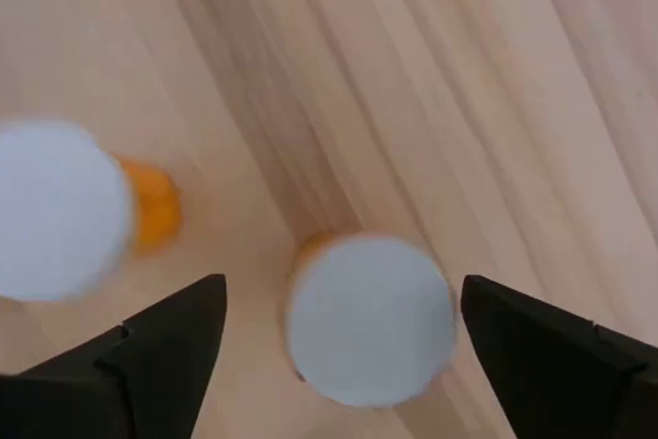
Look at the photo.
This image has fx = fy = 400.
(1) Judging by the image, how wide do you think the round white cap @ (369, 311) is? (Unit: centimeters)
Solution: 4.5
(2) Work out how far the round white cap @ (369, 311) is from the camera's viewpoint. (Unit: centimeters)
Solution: 10.6
